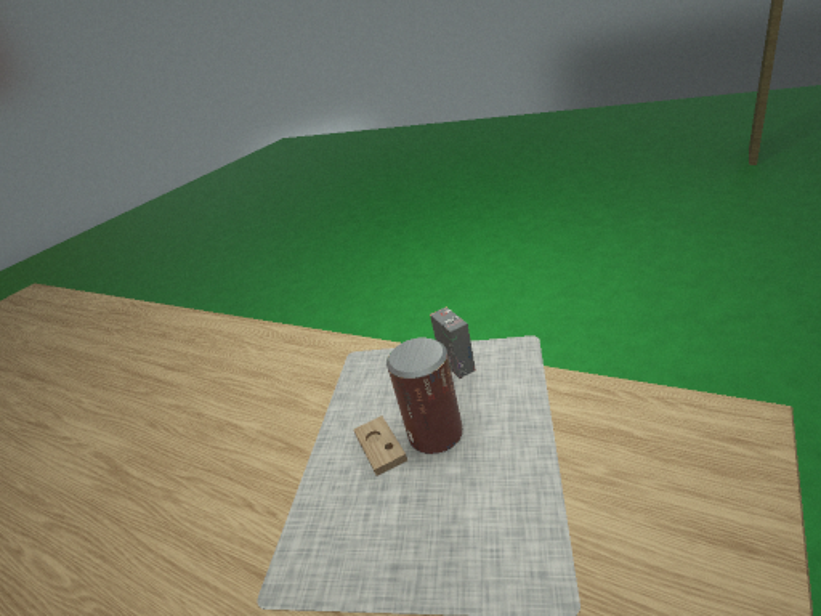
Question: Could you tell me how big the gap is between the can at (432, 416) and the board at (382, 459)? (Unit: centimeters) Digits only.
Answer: 1.2

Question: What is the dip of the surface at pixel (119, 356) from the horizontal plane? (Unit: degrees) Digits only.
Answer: 0

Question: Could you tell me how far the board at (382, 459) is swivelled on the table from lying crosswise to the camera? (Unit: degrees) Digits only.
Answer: 65

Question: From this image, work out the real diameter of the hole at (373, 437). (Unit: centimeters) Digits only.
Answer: 2.0

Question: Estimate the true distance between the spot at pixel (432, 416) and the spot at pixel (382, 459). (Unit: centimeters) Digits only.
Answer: 8.3

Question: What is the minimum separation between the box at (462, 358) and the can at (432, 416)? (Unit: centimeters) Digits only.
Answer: 6.6

